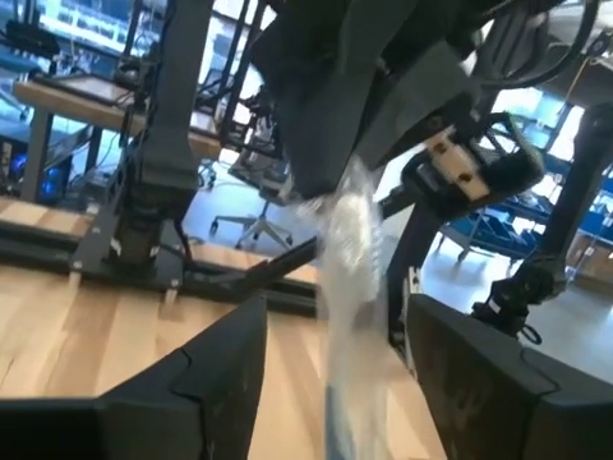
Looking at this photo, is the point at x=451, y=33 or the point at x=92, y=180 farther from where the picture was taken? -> the point at x=92, y=180
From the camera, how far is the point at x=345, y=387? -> around 0.110 m
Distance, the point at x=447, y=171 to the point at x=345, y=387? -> around 0.118 m
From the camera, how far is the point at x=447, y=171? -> around 0.189 m
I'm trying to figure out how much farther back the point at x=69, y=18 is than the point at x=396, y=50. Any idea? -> around 3.309 m
